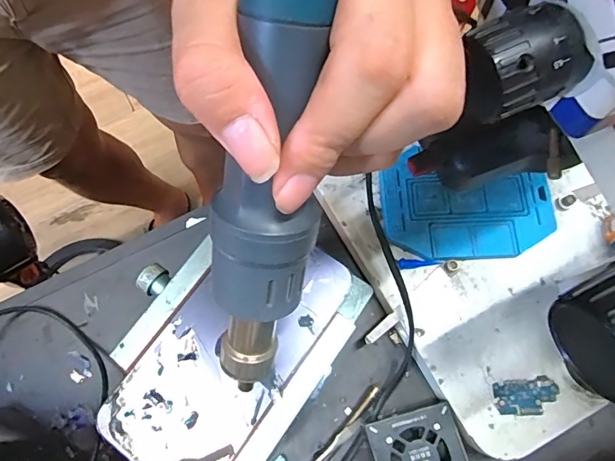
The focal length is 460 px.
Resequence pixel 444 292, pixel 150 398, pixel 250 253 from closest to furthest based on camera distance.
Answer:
pixel 250 253 < pixel 150 398 < pixel 444 292

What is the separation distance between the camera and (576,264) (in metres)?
0.327

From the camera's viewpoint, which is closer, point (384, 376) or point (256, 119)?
point (256, 119)

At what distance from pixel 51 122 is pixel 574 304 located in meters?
0.633

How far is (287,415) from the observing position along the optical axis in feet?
0.839

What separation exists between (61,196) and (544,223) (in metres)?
1.167

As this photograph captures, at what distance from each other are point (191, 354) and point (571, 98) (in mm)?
222

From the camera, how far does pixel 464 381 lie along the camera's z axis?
0.998 feet

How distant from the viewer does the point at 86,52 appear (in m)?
0.541

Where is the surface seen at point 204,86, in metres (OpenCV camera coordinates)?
(-0.028, -0.039, 0.125)

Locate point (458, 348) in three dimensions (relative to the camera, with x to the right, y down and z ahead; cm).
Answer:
(10.1, 8.0, 31.1)

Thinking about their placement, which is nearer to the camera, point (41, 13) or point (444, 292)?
point (444, 292)

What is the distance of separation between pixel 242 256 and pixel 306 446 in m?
0.204

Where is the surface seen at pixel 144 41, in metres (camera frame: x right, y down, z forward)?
(-0.197, -0.228, 0.547)

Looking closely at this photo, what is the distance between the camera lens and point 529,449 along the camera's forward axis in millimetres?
292

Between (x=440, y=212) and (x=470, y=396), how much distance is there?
0.410 feet

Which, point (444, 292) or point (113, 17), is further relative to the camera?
point (113, 17)

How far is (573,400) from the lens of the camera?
299mm

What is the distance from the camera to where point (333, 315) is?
0.272m

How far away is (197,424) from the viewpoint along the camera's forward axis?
25.1 centimetres

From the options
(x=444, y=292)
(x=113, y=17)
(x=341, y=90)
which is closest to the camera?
(x=341, y=90)

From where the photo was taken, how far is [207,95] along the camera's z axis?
0.413 ft
